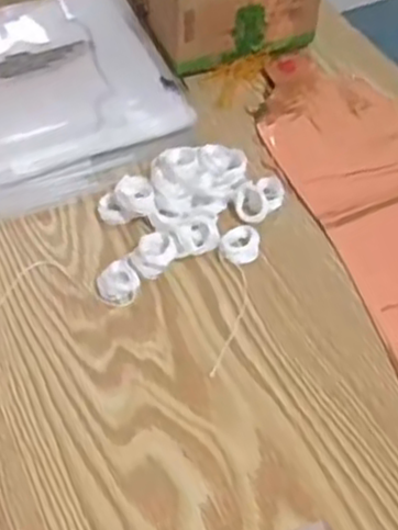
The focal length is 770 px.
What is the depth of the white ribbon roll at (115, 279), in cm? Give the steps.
Endpoints: (100, 298), (136, 271)
Real size ≈ 3.0 cm
Apparent size = √((136 - 100)² + (298 - 271)²) = 45 px
Depth = focal length × real size / apparent size = 770 × 3.0 / 45 = 51.3 cm
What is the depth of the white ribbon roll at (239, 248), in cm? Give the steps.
Endpoints: (239, 225), (239, 266)
Real size ≈ 2.8 cm
Apparent size = 266 - 225 = 41 px
Depth = focal length × real size / apparent size = 770 × 2.8 / 41 = 52.6 cm
